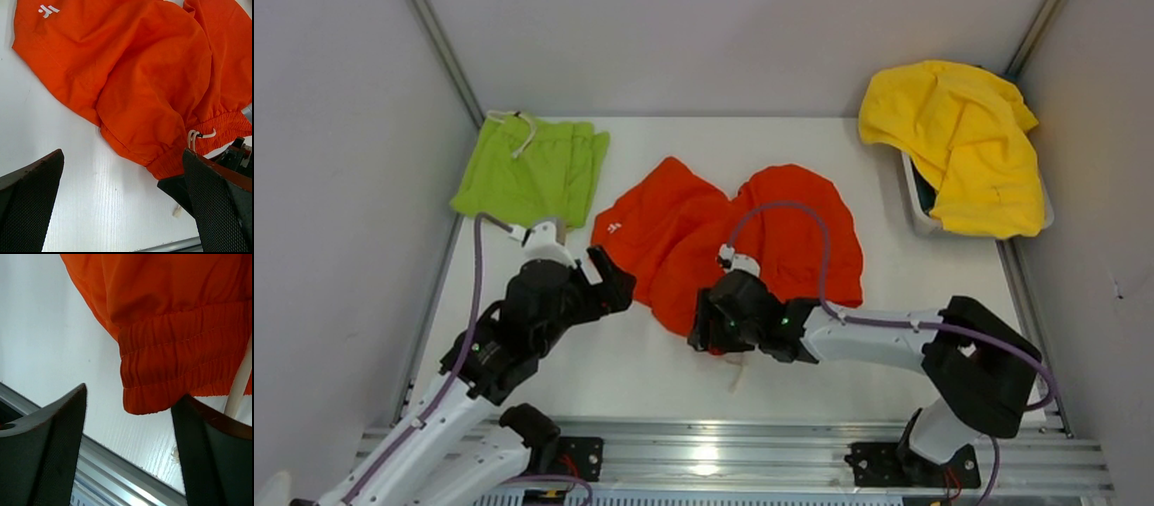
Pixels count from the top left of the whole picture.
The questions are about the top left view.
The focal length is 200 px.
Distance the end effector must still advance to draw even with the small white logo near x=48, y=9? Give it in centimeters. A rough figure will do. around 25 centimeters
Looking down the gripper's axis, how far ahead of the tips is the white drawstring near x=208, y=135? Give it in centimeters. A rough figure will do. around 13 centimeters
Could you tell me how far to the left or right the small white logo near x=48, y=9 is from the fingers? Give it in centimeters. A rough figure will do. 11 centimeters to the left
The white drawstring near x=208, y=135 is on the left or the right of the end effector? right
